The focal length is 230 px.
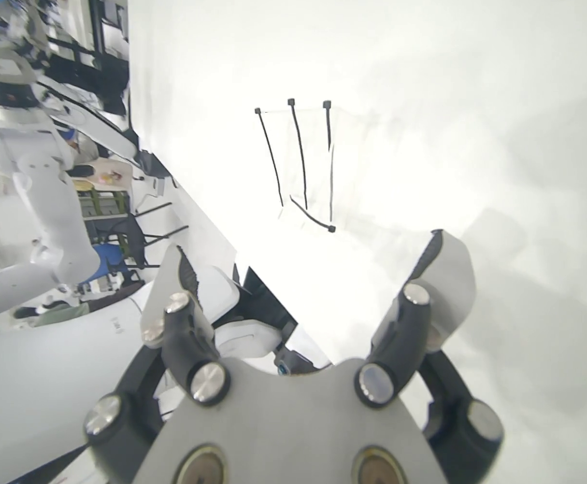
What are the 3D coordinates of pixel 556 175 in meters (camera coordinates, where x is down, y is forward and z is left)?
(-0.035, 0.107, -0.138)

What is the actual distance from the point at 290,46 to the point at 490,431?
29.1cm

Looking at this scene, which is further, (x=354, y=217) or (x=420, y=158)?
(x=354, y=217)

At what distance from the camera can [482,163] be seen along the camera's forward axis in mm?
126

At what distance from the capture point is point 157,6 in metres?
0.37

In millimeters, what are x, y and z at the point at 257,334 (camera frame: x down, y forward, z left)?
(267, 649, 99)

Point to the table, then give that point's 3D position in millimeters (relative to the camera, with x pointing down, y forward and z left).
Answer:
(422, 86), at (-106, 139, -88)

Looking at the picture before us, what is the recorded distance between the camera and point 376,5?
148 millimetres

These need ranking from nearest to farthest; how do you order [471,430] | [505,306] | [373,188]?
[471,430], [505,306], [373,188]

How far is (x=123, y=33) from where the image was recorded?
1.86m

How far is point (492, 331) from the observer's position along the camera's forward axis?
0.14 metres

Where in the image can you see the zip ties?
(302,155)

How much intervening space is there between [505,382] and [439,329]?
0.427 ft

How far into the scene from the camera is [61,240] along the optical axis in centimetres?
54.0

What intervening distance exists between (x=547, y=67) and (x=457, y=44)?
0.05 m

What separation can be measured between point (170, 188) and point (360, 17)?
2.66 meters

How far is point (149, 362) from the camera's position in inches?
2.99

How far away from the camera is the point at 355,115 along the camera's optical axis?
0.17m

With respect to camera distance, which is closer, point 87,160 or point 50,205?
point 50,205
